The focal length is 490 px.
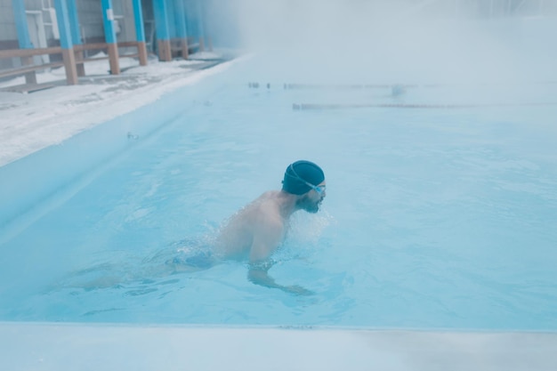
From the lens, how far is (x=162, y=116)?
734 centimetres

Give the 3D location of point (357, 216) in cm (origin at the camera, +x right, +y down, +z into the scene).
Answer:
(65, 26, 405)

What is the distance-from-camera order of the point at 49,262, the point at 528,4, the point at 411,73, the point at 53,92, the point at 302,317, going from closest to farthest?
the point at 302,317 < the point at 49,262 < the point at 53,92 < the point at 411,73 < the point at 528,4

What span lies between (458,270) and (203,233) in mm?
1734

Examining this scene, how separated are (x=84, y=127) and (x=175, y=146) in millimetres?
1684

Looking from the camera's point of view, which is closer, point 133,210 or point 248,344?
point 248,344

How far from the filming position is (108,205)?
432cm

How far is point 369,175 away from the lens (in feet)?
16.6

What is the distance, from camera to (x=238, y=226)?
2.76m

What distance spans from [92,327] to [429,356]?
1.02m

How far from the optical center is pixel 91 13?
48.1 feet

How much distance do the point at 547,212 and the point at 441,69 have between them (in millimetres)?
11077

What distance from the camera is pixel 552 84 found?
10.9 metres

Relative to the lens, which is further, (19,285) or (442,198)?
(442,198)

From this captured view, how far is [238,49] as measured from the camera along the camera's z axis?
71.9 ft

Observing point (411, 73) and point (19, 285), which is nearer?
point (19, 285)

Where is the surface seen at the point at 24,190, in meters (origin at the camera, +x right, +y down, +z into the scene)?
(-2.00, 0.04, 3.87)

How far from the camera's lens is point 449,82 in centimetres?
1155

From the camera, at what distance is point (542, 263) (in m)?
3.17

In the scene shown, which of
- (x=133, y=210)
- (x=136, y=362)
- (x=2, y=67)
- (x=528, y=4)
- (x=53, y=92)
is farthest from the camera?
(x=528, y=4)

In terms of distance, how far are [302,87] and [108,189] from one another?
7204 mm

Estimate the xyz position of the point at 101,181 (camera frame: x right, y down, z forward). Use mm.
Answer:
(-1767, -44, 4910)

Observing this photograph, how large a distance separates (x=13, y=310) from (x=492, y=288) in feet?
8.98
